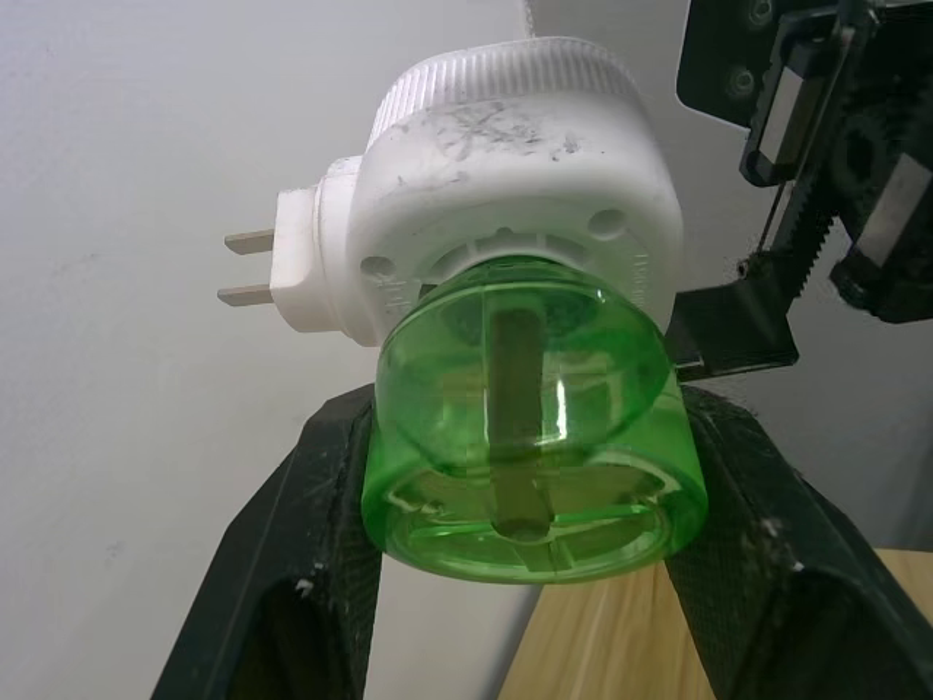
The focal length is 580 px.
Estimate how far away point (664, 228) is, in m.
0.08
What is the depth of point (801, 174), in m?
0.12
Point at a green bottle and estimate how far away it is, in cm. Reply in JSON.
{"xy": [532, 452], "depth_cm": 6.2}
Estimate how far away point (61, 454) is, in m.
0.19
